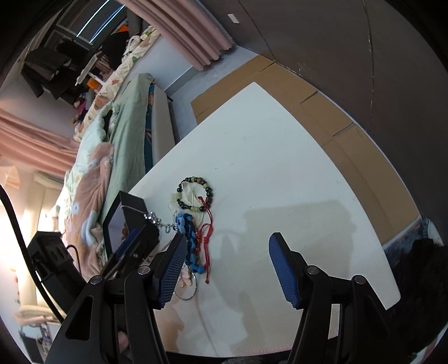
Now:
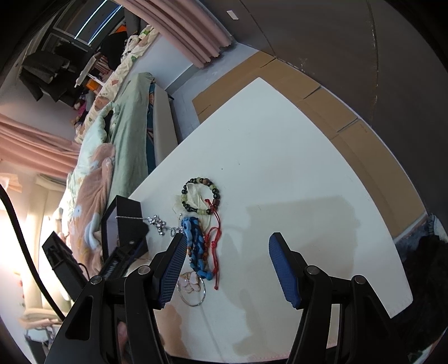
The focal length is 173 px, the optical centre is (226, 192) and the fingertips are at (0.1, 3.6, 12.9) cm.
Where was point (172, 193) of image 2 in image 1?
[168, 191]
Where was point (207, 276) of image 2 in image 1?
[199, 270]
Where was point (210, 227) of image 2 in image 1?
[202, 224]
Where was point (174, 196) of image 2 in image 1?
[170, 194]
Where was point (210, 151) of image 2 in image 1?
[205, 152]
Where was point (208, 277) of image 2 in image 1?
[200, 271]
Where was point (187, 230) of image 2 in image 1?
[181, 226]
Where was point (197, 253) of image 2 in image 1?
[190, 248]
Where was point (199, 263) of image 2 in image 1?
[192, 257]
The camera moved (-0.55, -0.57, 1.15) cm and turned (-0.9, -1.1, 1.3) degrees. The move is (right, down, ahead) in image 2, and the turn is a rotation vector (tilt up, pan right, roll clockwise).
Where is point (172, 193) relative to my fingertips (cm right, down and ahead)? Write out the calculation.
In image 1: (168, 191)
Lens distortion: small
With the camera's turn undone = (168, 191) rotated by (0.9, 1.1, -1.3) degrees = (172, 190)
Shift in y = 190 - 193 = -3 px, too small to triangulate
Estimated depth ~ 27.9 cm
Right of the camera ~ -9.0 cm
Down from the camera ~ 0.2 cm
From the fingertips = (right, down, depth) - fingertips = (-9.0, 0.2, 27.9) - (0.1, 3.6, 12.9) = (-9.1, -3.4, 15.0) cm
Between the fingers? no
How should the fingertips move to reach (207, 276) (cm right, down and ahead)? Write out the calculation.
In image 1: (199, 270)
Lens distortion: small
With the camera's turn undone = (199, 270) rotated by (0.9, 1.1, -1.3) degrees = (204, 267)
Shift in y = 267 - 276 = -9 px, too small to triangulate
Estimated depth ~ 18.1 cm
Right of the camera ~ -2.2 cm
Down from the camera ~ 9.6 cm
From the fingertips = (right, down, depth) - fingertips = (-2.2, 9.6, 18.1) - (0.1, 3.6, 12.9) = (-2.3, 6.0, 5.2) cm
Between the fingers? no
